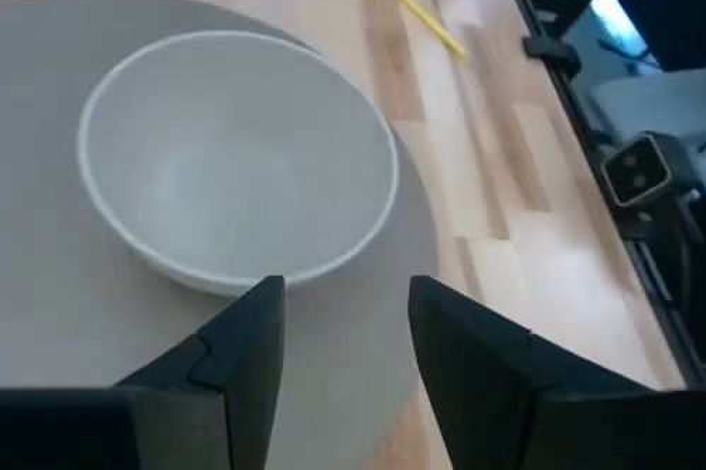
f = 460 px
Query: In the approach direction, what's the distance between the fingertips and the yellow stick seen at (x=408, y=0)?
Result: Approx. 389 mm.
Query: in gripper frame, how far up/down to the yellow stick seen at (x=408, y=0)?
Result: Up: 104 mm.
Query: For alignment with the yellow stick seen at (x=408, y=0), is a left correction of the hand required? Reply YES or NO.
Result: NO
